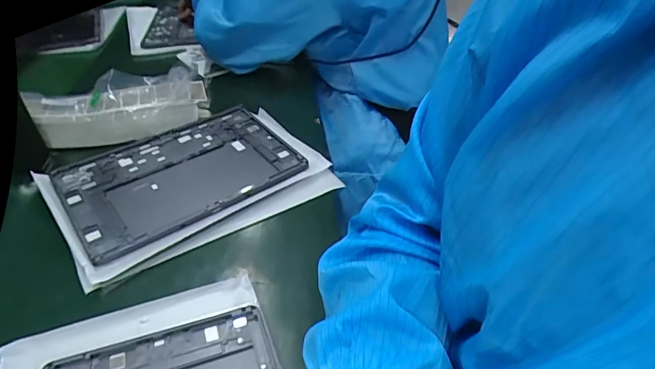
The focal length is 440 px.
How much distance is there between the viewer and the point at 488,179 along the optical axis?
0.697 ft

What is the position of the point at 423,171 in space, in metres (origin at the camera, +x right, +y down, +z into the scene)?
(0.067, -0.009, 0.306)

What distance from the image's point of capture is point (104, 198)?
1.600ft

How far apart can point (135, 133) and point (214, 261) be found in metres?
0.26

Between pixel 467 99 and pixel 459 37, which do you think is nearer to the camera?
pixel 467 99

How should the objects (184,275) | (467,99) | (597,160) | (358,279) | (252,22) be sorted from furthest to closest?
(252,22), (184,275), (358,279), (467,99), (597,160)

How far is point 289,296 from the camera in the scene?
1.326ft

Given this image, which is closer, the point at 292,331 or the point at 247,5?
the point at 292,331

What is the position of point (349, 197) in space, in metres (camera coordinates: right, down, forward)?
(0.042, 0.026, 0.854)

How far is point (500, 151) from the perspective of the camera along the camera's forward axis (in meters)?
0.20

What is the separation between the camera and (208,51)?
0.77 metres

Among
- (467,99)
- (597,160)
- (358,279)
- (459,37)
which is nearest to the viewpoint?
(597,160)

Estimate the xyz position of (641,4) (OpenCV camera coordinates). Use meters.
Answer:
(0.108, -0.062, 0.151)

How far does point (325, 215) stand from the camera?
1.659ft

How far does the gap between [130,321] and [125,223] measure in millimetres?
124

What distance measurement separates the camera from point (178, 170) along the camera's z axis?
530 millimetres

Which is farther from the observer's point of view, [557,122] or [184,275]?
[184,275]

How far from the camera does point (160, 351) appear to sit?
0.35 meters

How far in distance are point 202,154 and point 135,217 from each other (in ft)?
0.41

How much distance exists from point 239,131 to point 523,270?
467mm

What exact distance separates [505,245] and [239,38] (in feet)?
2.06

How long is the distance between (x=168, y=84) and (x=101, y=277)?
1.068 ft

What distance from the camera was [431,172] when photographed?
29.9 cm
